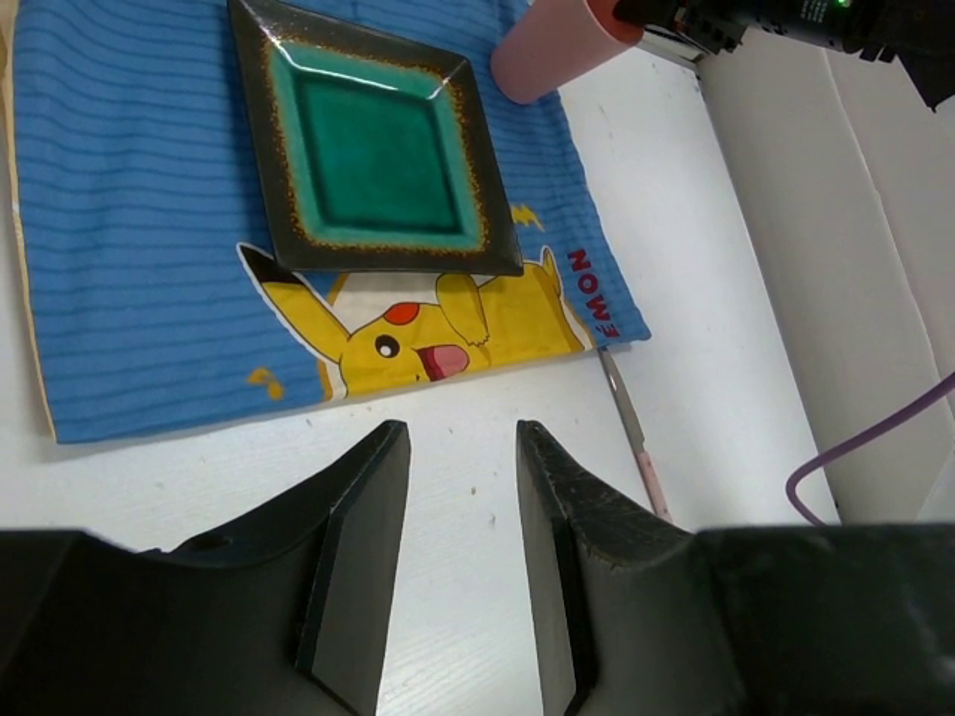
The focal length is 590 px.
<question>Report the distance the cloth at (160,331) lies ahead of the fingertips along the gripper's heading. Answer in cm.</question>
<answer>Measured along the approach axis, the fingertips are short of the cloth at (160,331) by 13.3 centimeters.</answer>
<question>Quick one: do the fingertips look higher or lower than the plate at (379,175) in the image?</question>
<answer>In the image, the fingertips appear lower than the plate at (379,175).</answer>
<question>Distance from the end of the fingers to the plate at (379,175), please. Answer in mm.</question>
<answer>The Euclidean distance from the gripper fingertips to the plate at (379,175) is 336 millimeters.</answer>
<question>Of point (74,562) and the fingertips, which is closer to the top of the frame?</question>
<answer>The fingertips are closer to the top edge than point (74,562).</answer>
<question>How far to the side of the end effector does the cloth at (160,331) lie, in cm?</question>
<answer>Centering the tool tip on the cloth at (160,331) calls for a sideways translation of 16.9 centimeters to the left.</answer>
